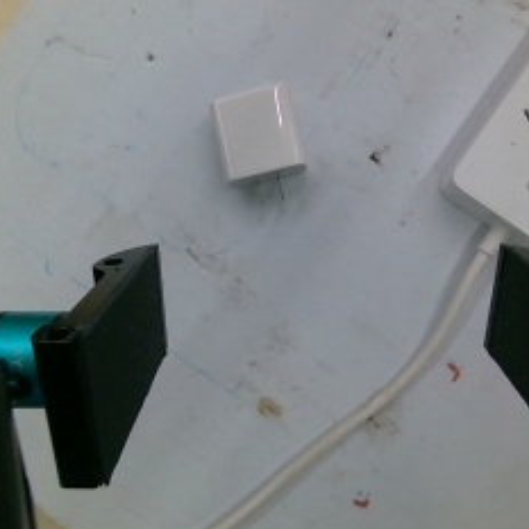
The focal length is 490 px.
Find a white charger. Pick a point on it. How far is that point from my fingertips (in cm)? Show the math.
Where the fingertips would meet: at (328, 281), depth ~ 11.2 cm
White charger: at (262, 150), depth ~ 27.9 cm
Ahead = object depth - fingertip depth = 27.9 - 11.2 = 16.7 cm
Right of the fingertips ~ -2.2 cm
Down from the fingertips ~ -7.1 cm
Straight-line distance = sqrt(ahead**2 + right**2 + down**2) = sqrt(16.7**2 + (-2.2)**2 + (-7.1)**2) = 18.3 cm
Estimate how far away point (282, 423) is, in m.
0.299
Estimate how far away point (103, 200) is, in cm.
31.1
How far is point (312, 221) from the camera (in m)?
0.300
